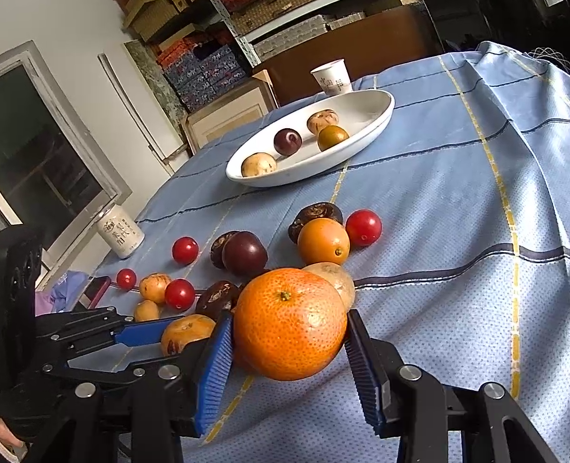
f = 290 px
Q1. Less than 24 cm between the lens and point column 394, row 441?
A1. Yes.

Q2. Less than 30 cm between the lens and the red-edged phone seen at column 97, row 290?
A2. No.

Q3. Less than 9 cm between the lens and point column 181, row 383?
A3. Yes.

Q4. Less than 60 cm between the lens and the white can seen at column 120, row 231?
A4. Yes.

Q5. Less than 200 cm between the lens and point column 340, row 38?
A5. Yes.

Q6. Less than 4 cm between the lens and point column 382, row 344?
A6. No.

